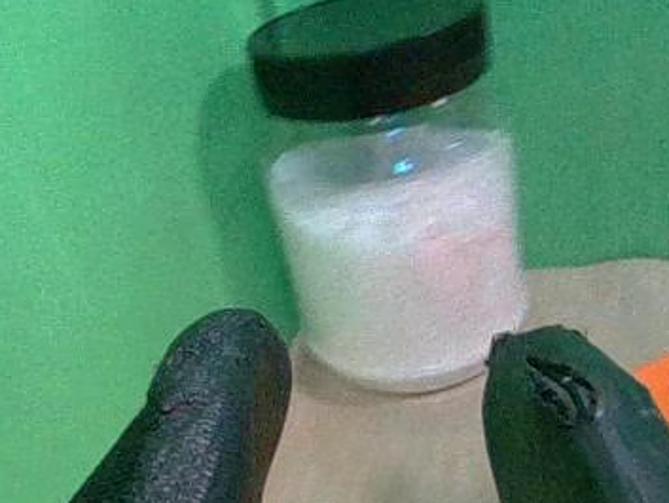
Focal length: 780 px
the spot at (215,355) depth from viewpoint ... 0.081 m
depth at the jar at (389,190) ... 0.317 m
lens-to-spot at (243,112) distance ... 0.376 m
